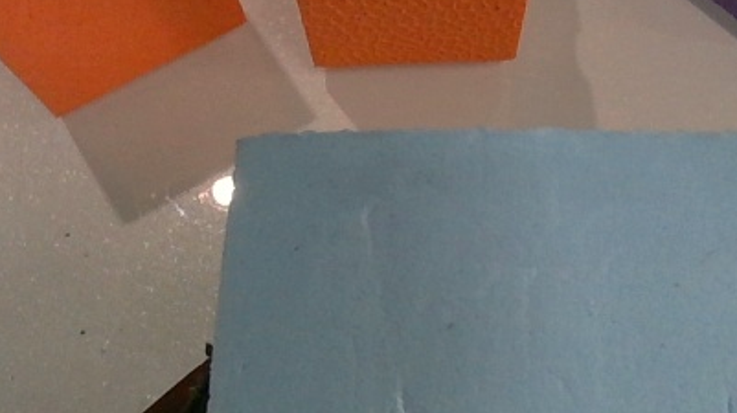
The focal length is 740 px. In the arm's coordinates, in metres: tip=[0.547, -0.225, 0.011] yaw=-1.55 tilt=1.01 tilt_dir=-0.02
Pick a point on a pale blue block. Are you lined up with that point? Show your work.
Pale blue block: at (548, 384)
Spot straight below the gripper: (519, 346)
Offset right in the picture: about -0.002 m
Offset up in the picture: about -0.013 m
Picture right, in the arm's axes = (cos(yaw), sin(yaw)) = (cos(-1.55), sin(-1.55)) = (0.021, -1.000)
Picture up, in the arm's axes = (-sin(yaw), cos(yaw)) = (1.000, 0.021)
Move = offset right * picture right + offset up * picture up = -0.002 * (0.021, -1.000) + (-0.013) * (1.000, 0.021) = (-0.013, 0.002) m
Target = tip + move = (0.547, -0.225) + (-0.013, 0.002) = (0.534, -0.223) m
Distance to move = sqrt((-0.013)^2 + 0.002^2) = 0.013 m
Lined up (within 0.02 m)? 0.013 < 0.02, so yes
